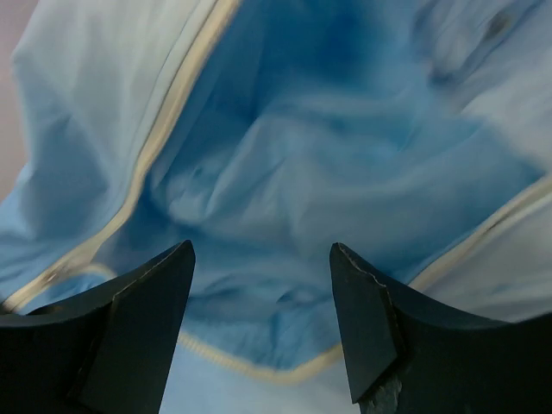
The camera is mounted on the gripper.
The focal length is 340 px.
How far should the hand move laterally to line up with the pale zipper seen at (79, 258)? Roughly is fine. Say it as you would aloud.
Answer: left fifteen centimetres
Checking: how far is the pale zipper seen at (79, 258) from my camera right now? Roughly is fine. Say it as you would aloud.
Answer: twenty-seven centimetres
